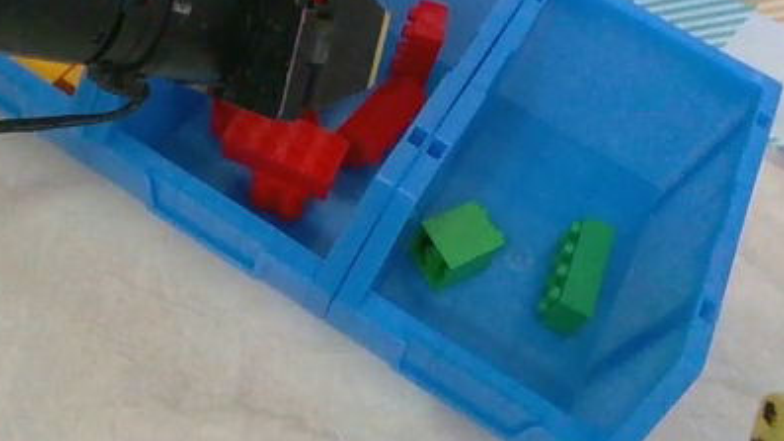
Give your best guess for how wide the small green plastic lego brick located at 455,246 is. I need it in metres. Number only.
0.050
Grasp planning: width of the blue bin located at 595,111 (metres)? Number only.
0.152
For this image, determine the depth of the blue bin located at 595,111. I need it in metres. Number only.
0.521
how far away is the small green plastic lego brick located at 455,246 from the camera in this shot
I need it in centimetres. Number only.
43.1
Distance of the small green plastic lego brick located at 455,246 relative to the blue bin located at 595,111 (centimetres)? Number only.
16.0
